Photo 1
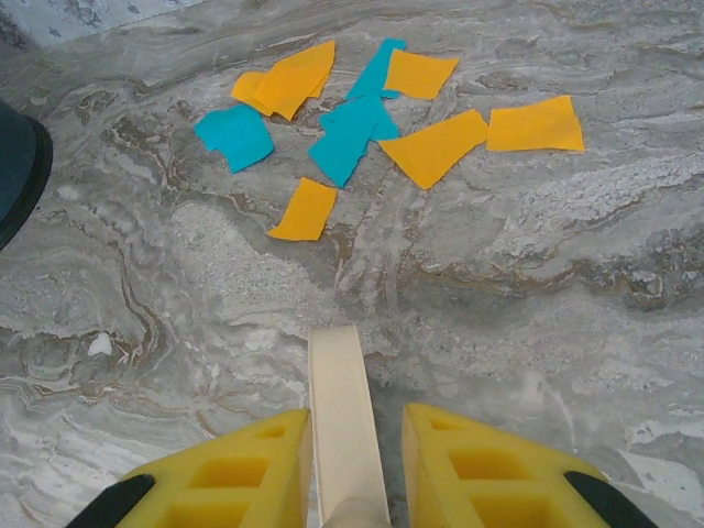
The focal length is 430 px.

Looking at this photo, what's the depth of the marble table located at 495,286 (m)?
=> 0.263
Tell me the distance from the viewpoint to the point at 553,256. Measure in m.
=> 0.262
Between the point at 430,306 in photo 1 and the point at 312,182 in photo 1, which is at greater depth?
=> point at 312,182 in photo 1
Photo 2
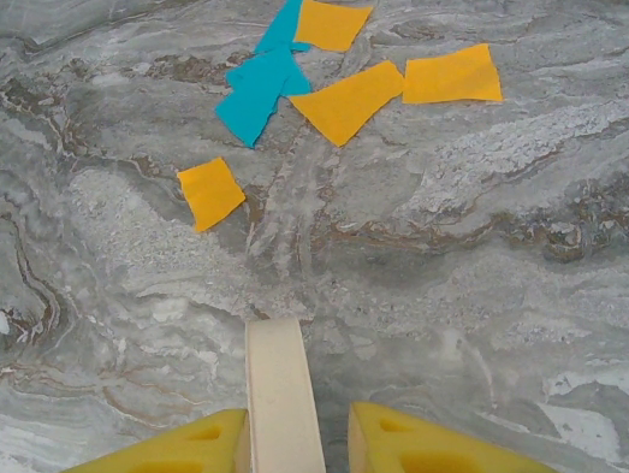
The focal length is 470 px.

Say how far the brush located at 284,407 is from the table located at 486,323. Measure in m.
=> 0.142
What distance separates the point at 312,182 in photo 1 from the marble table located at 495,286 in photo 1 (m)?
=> 0.159
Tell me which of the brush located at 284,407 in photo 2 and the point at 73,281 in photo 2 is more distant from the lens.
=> point at 73,281 in photo 2
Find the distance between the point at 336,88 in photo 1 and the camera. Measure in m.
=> 0.376
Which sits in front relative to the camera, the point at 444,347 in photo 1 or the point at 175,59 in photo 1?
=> point at 444,347 in photo 1
